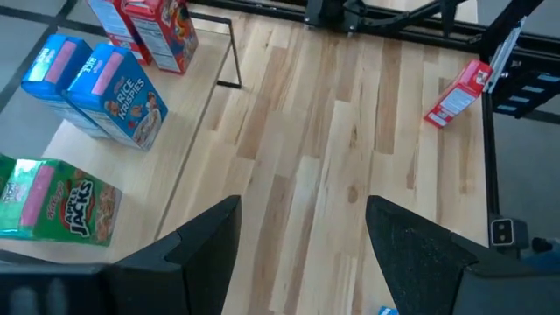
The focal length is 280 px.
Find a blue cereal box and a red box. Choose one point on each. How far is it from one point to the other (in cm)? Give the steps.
Blue cereal box: pixel (111, 91), depth ≈ 30.6 cm
Red box: pixel (464, 91), depth ≈ 48.8 cm
Difference in the image plane ≈ 50.4 cm
Depth difference = 48.8 − 30.6 = 18.2 cm
Distance = √(difference in the image plane² + depth difference²) = √(50.4² + 18.2²) = 53.6 cm
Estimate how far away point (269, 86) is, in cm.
62.4
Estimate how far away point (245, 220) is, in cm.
51.5
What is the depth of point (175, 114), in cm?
42.4
